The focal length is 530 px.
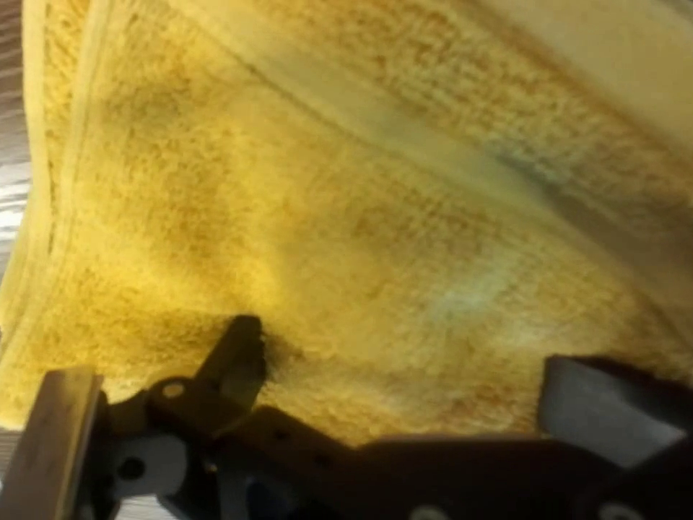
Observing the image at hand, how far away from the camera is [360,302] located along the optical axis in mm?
138

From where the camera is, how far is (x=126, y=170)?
0.425 ft

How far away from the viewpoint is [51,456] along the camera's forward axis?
85mm

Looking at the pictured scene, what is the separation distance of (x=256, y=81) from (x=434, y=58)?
0.131 ft

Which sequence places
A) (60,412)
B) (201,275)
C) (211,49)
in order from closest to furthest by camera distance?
1. (60,412)
2. (211,49)
3. (201,275)

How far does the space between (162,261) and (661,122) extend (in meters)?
0.118

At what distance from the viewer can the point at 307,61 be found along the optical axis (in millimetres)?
117

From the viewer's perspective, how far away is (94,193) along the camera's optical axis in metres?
0.133

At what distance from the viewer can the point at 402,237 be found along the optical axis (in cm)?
12.9

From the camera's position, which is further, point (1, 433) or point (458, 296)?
point (1, 433)

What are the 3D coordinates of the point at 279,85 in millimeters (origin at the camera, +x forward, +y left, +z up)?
(120, 15, 40)

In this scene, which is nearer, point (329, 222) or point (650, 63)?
point (650, 63)

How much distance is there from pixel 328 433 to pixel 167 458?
61mm

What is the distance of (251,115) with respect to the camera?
0.406 ft

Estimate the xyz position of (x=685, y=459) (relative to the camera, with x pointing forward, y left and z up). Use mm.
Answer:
(90, -55, -32)

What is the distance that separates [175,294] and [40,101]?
0.195 ft

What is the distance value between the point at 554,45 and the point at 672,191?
0.040 m

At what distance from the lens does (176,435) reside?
108mm

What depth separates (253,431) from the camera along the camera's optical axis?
0.294ft

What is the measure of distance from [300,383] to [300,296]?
0.028 meters

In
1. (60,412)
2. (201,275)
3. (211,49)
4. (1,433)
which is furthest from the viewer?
(1,433)

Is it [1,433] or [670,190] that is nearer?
[670,190]

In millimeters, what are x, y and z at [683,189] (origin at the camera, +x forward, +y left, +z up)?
(114, -69, 14)
